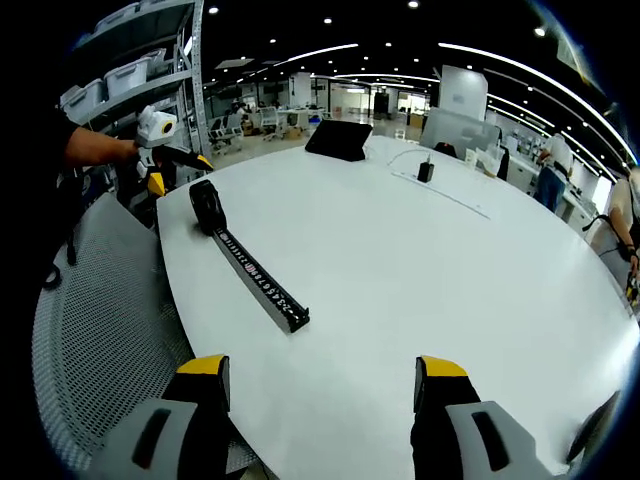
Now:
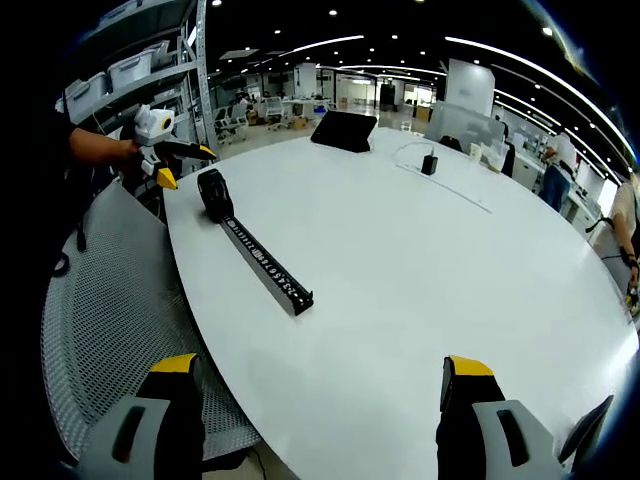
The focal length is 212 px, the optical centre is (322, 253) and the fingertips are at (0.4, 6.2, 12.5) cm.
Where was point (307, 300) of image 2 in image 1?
[303, 317]
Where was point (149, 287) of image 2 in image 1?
[140, 301]
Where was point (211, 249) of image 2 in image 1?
[203, 262]
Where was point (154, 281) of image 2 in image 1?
[145, 295]
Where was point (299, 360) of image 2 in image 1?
[295, 378]
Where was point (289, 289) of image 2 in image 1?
[284, 305]
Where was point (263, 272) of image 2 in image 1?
[256, 287]
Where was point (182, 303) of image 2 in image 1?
[174, 318]
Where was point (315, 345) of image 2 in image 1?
[311, 362]
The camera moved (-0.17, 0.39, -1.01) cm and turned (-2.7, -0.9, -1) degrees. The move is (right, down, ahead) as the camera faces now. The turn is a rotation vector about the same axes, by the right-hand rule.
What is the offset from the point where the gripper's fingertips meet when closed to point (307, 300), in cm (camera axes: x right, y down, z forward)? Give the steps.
Same point in image 1: (303, 317)
Lens distortion: small
With the camera's turn undone = (303, 317) rotated by (2.7, 0.9, 1) degrees = (306, 306)
Parallax in y = 306 - 300 = 6 px, too small to triangulate
Depth by eye: about 21.9 cm
Right of the camera: about -1.6 cm
Down from the camera: about 5.0 cm
Offset = (right, down, depth) - fingertips = (-1.6, 5.0, 21.9) - (0.4, 6.2, 12.5) = (-2.0, -1.2, 9.4) cm
Would the fingertips close on that exact spot? no
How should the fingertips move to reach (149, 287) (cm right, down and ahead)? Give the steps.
Same point in image 1: (140, 301)
Lens distortion: too large to triangulate
Depth by eye: about 20.7 cm
Right of the camera: about -22.7 cm
Down from the camera: about 4.5 cm
Offset = (right, down, depth) - fingertips = (-22.7, 4.5, 20.7) - (0.4, 6.2, 12.5) = (-23.1, -1.7, 8.2) cm
Would the fingertips close on that exact spot? no
